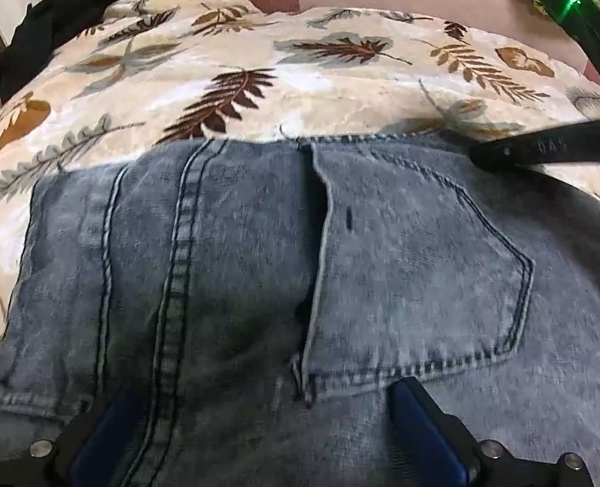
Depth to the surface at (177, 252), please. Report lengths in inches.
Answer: About 4.5 in.
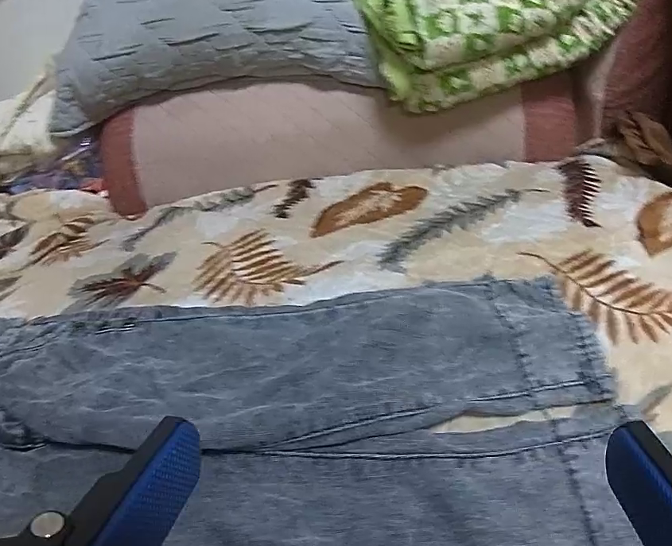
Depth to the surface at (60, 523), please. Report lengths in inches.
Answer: About 2.8 in.
